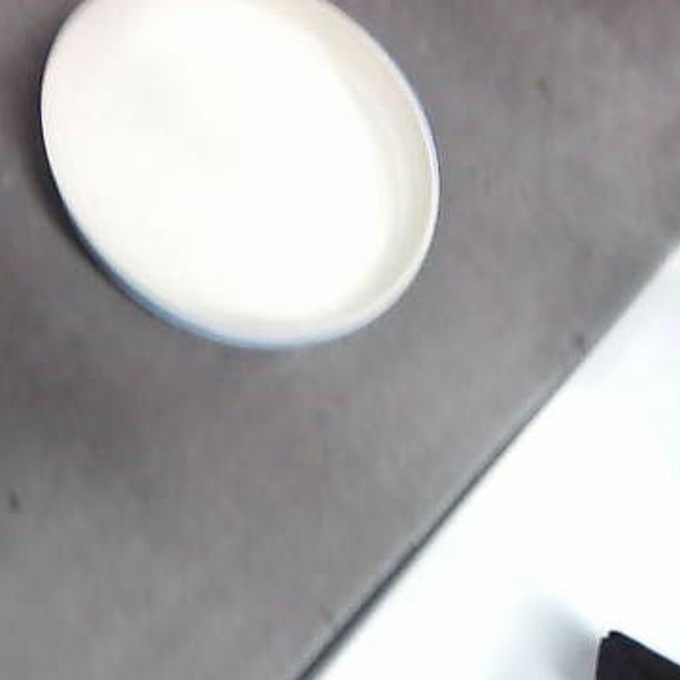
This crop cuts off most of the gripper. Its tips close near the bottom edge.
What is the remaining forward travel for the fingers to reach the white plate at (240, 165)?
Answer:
Roughly 364 mm.
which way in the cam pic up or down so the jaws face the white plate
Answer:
Up.
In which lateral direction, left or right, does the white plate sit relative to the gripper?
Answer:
Left.
